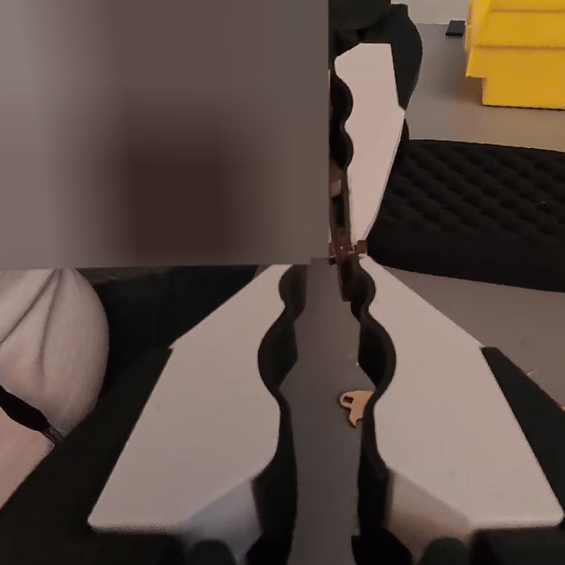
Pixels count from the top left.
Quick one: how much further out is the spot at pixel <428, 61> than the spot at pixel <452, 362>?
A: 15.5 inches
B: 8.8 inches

A: 15.5 inches

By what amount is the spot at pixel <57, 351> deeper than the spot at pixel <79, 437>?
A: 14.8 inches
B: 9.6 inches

B: 9.6 inches

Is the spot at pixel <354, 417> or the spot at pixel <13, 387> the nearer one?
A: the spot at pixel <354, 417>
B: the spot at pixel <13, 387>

A: the spot at pixel <354, 417>

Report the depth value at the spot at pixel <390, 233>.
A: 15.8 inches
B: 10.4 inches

B: 10.4 inches

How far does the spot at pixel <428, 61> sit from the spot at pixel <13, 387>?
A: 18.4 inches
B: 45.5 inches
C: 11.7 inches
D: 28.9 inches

A: 18.4 inches

